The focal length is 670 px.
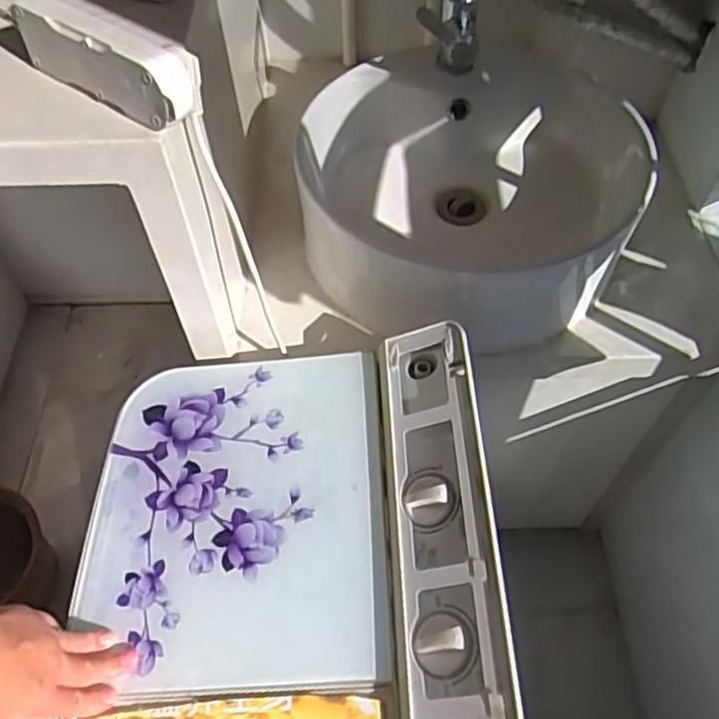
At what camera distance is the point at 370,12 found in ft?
3.013

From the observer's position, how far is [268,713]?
51.6 centimetres

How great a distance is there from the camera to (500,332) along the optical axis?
73.2cm

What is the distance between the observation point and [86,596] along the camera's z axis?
589 millimetres

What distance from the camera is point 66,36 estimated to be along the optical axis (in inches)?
20.11

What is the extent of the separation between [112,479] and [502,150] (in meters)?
0.605

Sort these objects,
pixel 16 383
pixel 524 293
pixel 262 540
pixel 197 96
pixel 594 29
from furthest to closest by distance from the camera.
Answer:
pixel 16 383 > pixel 594 29 > pixel 524 293 > pixel 262 540 > pixel 197 96

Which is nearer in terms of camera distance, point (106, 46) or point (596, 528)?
point (106, 46)

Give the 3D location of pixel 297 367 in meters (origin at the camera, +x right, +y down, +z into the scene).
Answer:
(-0.065, 0.009, 0.693)

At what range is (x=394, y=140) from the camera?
85.6 cm

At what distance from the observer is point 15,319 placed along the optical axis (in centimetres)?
162.8

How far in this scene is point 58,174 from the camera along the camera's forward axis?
535 millimetres

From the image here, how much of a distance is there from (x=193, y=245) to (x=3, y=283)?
1.183m

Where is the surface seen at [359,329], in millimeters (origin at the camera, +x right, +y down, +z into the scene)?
(1, -35, 773)

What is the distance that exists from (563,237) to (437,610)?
1.522 feet

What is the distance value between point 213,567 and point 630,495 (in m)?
0.822

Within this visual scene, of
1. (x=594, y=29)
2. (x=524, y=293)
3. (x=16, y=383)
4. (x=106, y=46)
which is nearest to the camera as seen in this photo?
(x=106, y=46)

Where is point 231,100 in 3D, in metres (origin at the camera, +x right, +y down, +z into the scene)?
(-0.166, -0.336, 0.865)

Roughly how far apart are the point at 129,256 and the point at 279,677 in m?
1.099

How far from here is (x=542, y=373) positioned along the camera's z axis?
0.774 m

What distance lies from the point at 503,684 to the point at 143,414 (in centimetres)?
42.4

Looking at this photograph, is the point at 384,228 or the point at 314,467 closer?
the point at 314,467
